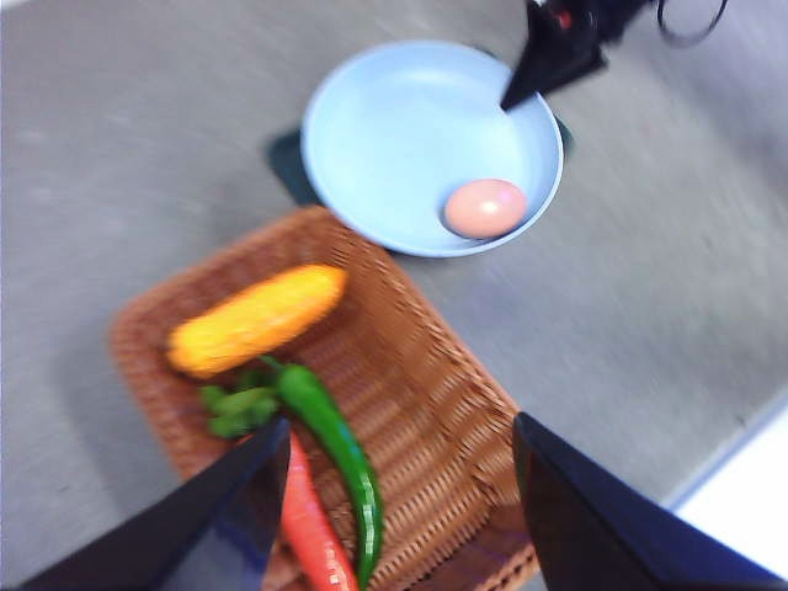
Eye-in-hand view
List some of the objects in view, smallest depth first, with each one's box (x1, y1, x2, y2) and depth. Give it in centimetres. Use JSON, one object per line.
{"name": "red chili pepper", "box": [281, 433, 358, 591], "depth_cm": 34.7}
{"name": "green chili pepper", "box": [263, 356, 383, 590], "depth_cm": 38.7}
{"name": "yellow corn", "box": [167, 265, 346, 379], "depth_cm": 40.5}
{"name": "brown woven basket", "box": [112, 207, 537, 591], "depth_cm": 42.0}
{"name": "pink oval object", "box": [443, 179, 527, 239], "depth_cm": 46.2}
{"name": "light blue plate", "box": [302, 41, 563, 257], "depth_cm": 53.3}
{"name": "dark green mat", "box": [266, 118, 574, 207], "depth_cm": 54.6}

